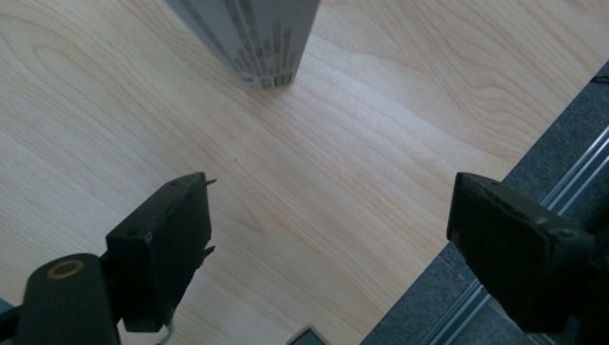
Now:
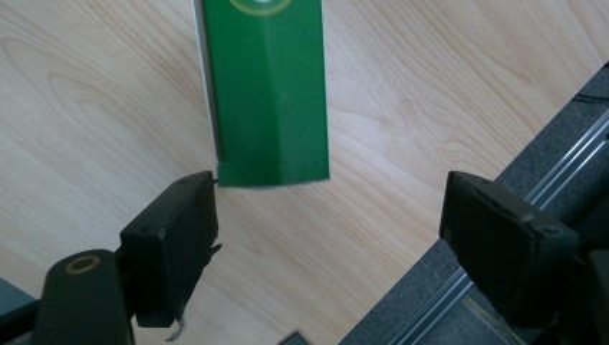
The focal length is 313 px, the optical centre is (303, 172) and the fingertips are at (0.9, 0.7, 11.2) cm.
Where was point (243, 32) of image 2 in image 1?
out of view
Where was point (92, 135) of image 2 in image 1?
[52, 90]
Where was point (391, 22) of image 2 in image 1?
out of view
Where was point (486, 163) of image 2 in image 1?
[532, 112]
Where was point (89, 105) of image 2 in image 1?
[46, 52]
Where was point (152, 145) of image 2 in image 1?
[125, 100]
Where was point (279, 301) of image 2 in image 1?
[286, 290]
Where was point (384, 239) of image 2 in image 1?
[411, 210]
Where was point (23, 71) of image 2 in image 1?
out of view
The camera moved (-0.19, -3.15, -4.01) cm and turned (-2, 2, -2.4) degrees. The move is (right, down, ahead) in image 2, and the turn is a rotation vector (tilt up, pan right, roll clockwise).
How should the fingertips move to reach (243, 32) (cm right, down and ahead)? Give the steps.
In image 1: out of view, so can't triangulate
Estimated depth ≈ 6.8 cm
Right of the camera = (x - centre x) · depth / focal length = (243 - 303) · 6.8 / 313 = -1.3 cm
Down from the camera = (y - centre y) · depth / focal length = (32 - 172) · 6.8 / 313 = -3.0 cm
Offset = (right, down, depth) - fingertips = (-1.3, -3.0, 6.8) - (0.9, 0.7, 11.2) = (-2.2, -3.7, -4.4) cm
Between the fingers? no
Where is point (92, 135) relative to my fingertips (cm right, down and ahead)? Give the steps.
In image 1: (52, 90)
Lens distortion: small
With the camera's turn undone = (52, 90) rotated by (2, -2, 2.4) degrees = (35, 64)
Shift in y = 64 - 135 = -71 px
Pixels from centre = 64 - 172 = -108 px
Depth = (focal length · move down - pixels from centre · move ahead) / shift = (313 · (-3.15) - (-108) · (-4.01)) / (-71) = (-985.95 - 433.08) / (-71) = -1419.03 / (-71) = 20.0 cm
Right of the camera = (x - centre x) · depth / focal length = (92 - 303) · 20.0 / 313 = -13.5 cm
Down from the camera = (y - centre y) · depth / focal length = (135 - 172) · 20.0 / 313 = -2.4 cm
Offset = (right, down, depth) - fingertips = (-13.5, -2.4, 20.0) - (0.9, 0.7, 11.2) = (-14.4, -3.1, 8.8) cm
Between the fingers? no
